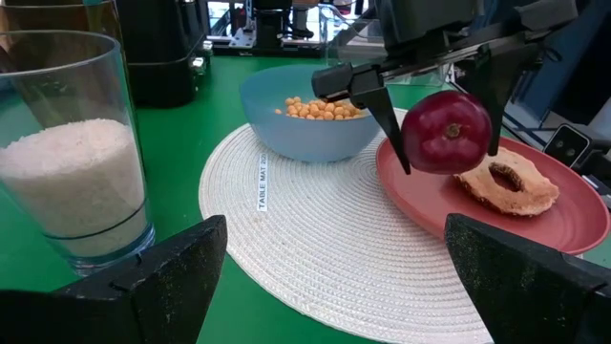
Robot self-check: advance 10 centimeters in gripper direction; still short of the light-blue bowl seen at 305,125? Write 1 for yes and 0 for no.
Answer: 1
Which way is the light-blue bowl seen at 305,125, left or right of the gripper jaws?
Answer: left
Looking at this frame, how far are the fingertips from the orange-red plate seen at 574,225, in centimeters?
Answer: Distance is 27.2 centimeters.
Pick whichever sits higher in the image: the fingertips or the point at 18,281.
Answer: In the image, the fingertips appear higher than the point at 18,281.
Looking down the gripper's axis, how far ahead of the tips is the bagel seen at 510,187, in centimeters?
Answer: About 19.3 centimeters, forward only.
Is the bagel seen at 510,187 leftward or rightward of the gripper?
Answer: Looks like right.
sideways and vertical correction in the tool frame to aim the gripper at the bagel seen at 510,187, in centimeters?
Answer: Shift 19.4 centimeters right and 6.3 centimeters down.
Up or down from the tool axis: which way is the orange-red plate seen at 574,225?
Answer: It's down.
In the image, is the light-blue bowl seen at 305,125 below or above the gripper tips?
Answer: In the image, the light-blue bowl seen at 305,125 is above the gripper tips.
